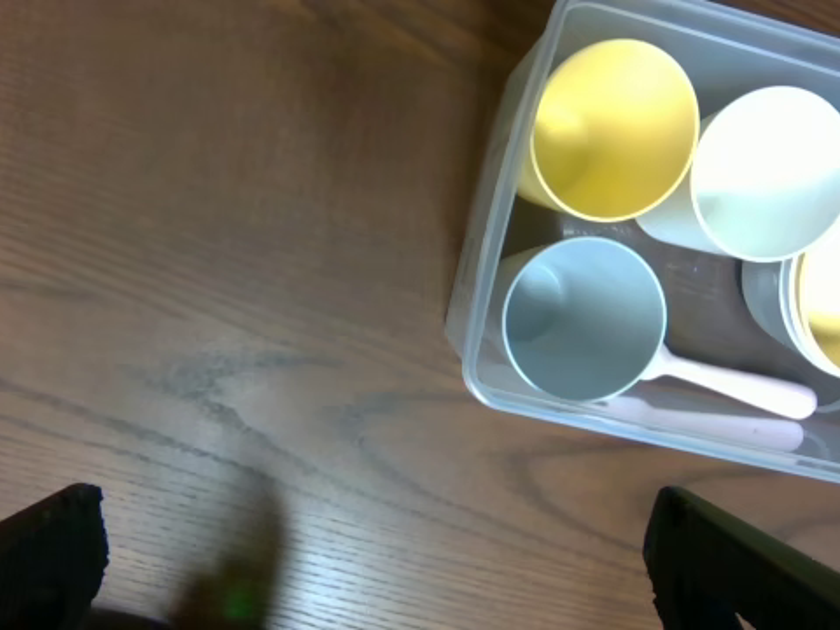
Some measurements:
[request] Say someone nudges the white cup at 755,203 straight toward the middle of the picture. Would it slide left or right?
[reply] left
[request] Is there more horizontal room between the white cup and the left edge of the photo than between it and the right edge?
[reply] yes
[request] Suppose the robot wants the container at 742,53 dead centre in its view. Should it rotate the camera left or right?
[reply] right
